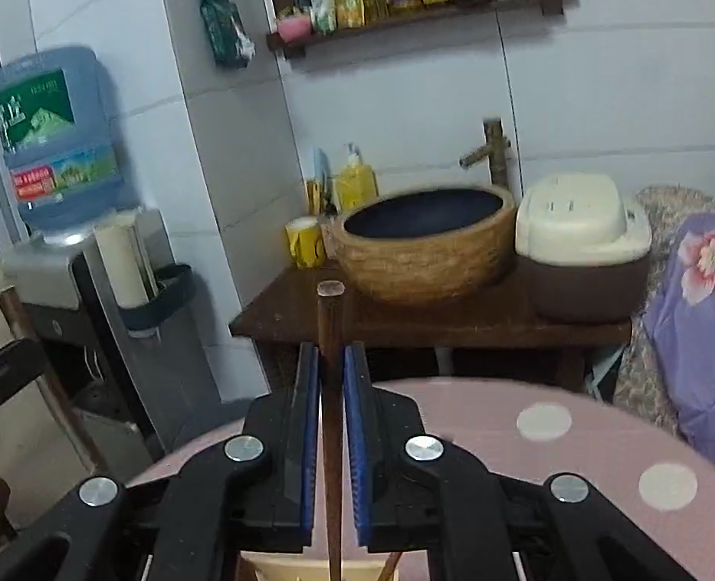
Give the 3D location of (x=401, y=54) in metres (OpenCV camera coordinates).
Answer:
(0.114, -0.568, 1.037)

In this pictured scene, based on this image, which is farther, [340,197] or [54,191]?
[340,197]

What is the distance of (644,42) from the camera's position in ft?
2.700

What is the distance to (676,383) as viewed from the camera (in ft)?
2.047

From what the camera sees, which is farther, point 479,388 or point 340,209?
point 340,209

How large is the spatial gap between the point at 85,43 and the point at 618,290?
1.206 m

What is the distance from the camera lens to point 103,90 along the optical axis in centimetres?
89.6

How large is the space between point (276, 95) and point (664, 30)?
1004 mm

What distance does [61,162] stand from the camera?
77.7 cm

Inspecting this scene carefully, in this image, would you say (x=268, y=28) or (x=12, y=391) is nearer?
(x=12, y=391)

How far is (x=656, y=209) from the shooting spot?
2.664 ft

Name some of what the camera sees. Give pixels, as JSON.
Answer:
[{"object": "chopstick", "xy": [330, 432]}]

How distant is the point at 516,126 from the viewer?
102.9 centimetres

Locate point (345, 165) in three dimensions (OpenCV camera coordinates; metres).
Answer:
(-0.031, -0.330, 1.221)

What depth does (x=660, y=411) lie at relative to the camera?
2.200ft

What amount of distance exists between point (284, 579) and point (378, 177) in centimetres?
105.5

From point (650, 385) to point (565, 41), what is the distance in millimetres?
758

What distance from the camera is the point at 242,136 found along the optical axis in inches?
40.50
